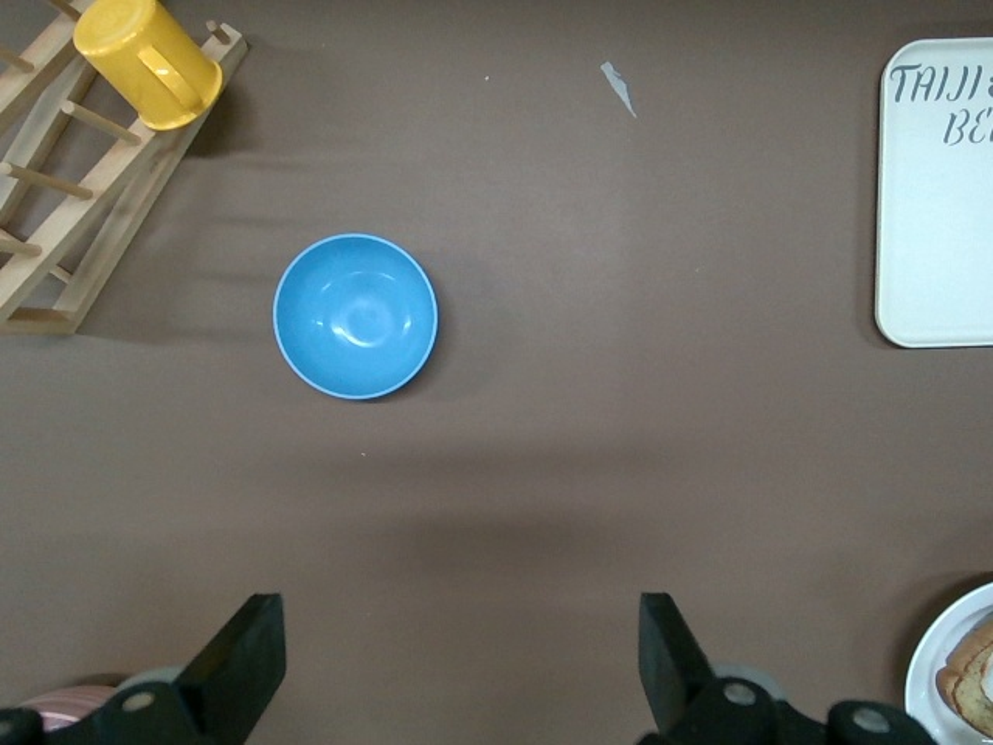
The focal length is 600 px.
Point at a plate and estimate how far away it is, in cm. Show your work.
Location: (936, 92)
Edges: (934, 41), (934, 346)
Span in pixels = 346 − 41 = 305 px
Real span ≈ 26.7 cm
Depth = focal length × real span ÷ span in pixels = 600 × 26.7 ÷ 305 = 52.5 cm
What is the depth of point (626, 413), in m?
0.551
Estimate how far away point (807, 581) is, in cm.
56.5
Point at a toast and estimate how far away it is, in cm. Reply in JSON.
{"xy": [967, 666], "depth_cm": 54.5}
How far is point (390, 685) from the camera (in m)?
0.574
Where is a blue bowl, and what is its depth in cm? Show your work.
Location: (352, 306)
Edges: (273, 316), (436, 316)
Span in pixels = 436 − 273 = 163 px
Real span ≈ 13.4 cm
Depth = focal length × real span ÷ span in pixels = 600 × 13.4 ÷ 163 = 49.3 cm
